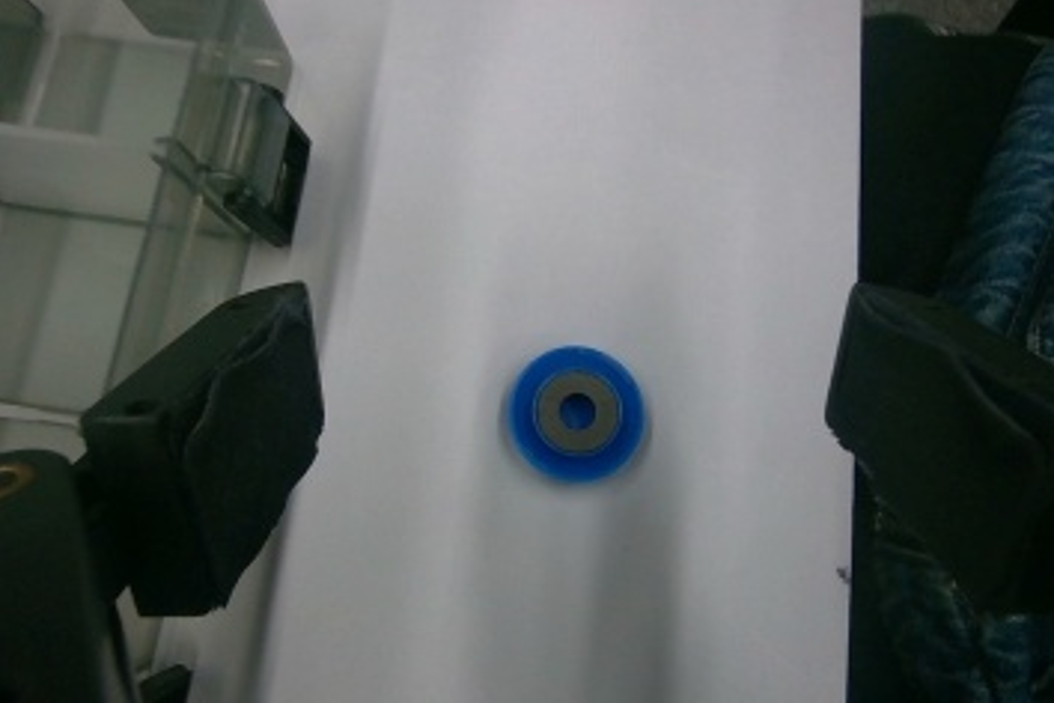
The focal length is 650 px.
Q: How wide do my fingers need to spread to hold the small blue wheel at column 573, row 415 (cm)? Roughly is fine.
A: approximately 3 cm
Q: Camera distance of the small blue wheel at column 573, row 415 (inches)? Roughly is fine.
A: approximately 5 in
